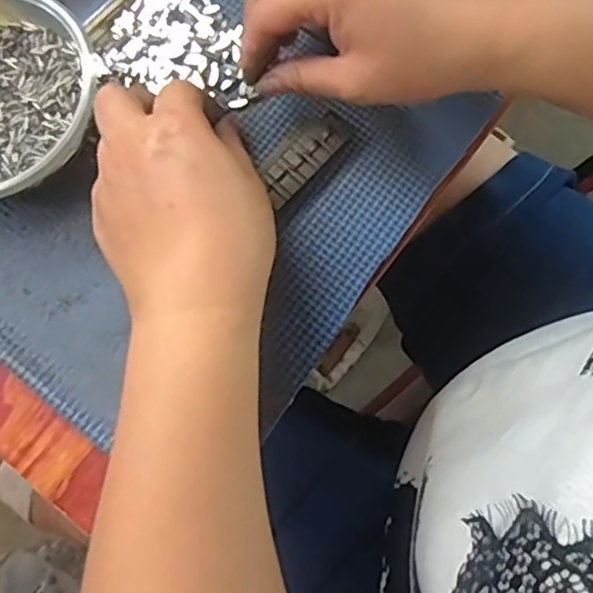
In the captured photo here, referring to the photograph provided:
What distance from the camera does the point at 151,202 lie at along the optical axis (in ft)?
0.854

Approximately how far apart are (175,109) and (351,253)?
0.118 meters

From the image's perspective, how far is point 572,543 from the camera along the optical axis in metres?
0.192

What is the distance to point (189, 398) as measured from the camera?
0.245 meters

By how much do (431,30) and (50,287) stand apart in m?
0.227

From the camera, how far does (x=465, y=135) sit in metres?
0.335

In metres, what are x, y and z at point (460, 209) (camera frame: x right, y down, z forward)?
(0.122, -0.065, 0.456)

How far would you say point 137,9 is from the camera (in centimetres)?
35.4

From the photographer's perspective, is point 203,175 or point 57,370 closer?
point 203,175

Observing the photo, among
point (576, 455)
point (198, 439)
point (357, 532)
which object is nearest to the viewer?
point (576, 455)

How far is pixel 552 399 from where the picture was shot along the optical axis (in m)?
0.276

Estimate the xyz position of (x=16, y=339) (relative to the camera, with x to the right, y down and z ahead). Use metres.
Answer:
(-0.139, 0.019, 0.333)

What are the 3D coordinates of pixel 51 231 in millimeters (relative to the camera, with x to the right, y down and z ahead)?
(-127, -36, 340)

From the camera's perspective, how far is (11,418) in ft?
1.093

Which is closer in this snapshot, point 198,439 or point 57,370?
point 198,439

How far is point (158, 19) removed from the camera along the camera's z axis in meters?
0.350

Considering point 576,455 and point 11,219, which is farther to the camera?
point 11,219

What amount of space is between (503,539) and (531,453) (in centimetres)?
4.4

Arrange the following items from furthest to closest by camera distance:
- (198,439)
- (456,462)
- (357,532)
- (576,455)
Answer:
(357,532) > (456,462) > (198,439) > (576,455)

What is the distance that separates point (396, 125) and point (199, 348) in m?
0.170

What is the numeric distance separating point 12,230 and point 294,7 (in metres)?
0.188

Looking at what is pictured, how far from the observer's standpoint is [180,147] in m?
0.260

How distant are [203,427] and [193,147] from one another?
0.363 ft
